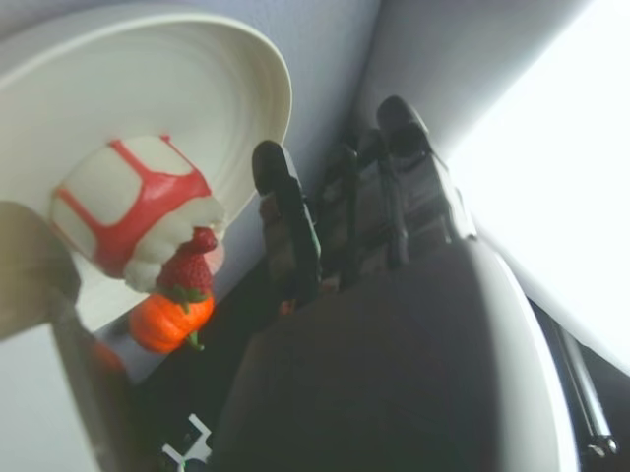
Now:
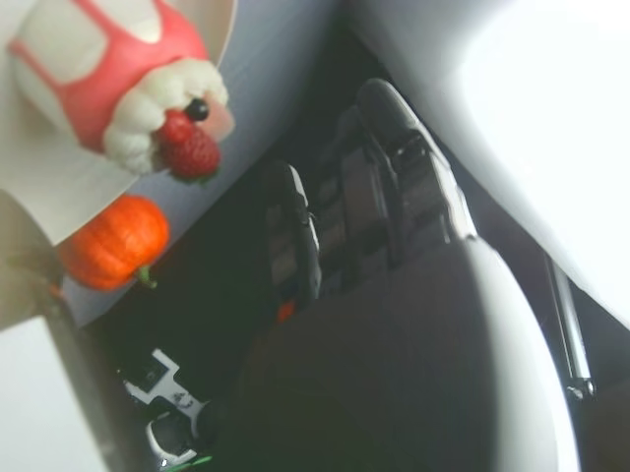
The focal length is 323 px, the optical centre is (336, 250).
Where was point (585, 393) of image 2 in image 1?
[606, 451]
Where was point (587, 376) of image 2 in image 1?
[607, 433]
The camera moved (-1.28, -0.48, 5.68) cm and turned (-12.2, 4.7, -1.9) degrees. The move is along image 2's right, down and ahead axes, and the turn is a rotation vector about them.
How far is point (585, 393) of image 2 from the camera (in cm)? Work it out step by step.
Match in image 1: (606, 451)
Lens distortion: too large to triangulate
Depth ≈ 35.7 cm
